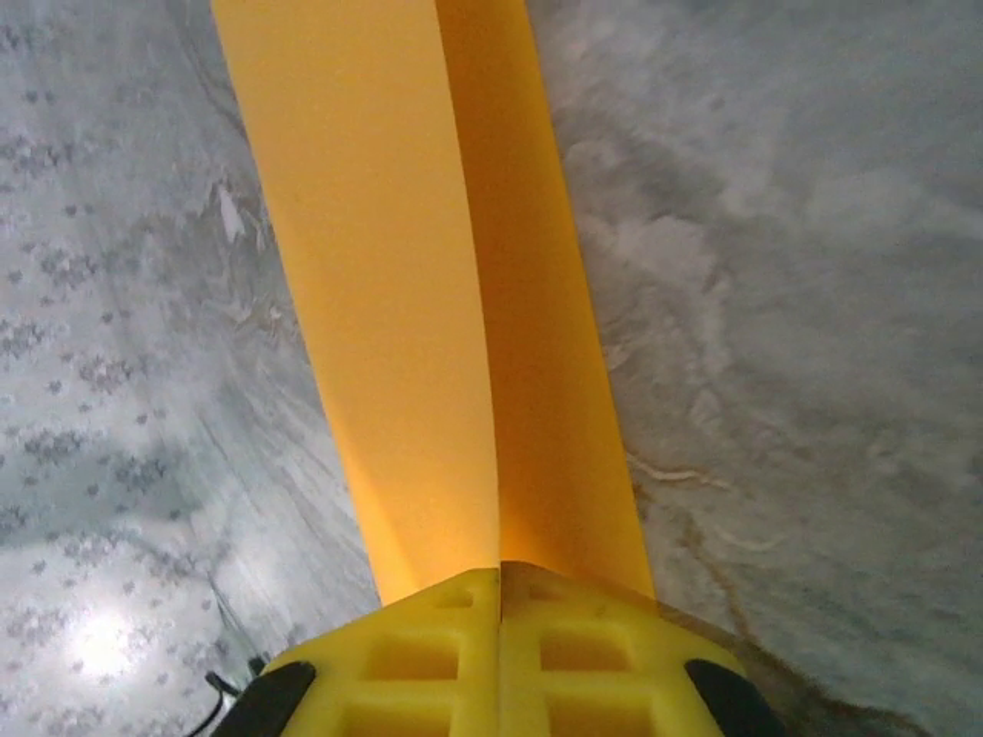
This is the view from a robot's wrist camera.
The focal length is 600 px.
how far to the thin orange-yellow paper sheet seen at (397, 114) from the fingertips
About 3.0 inches
